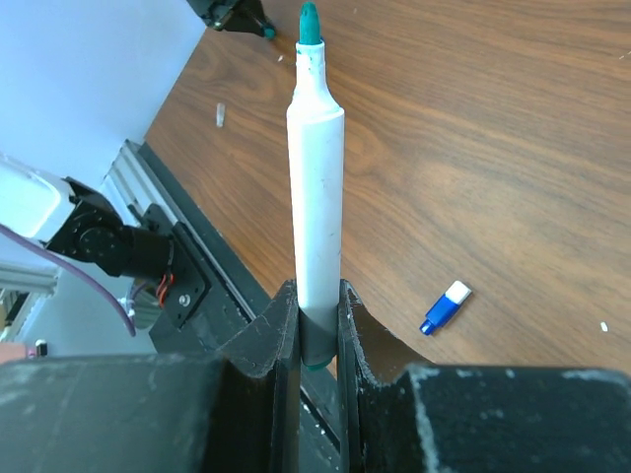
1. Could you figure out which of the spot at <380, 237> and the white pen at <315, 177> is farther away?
The spot at <380, 237>.
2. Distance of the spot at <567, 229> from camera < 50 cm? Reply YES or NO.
YES.
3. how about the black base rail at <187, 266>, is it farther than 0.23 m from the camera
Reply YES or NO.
YES.
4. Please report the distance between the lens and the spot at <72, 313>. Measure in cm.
Approx. 64.5 cm.
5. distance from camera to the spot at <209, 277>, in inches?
Approx. 17.9 in.
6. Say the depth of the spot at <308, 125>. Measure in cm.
Approx. 7.9 cm.
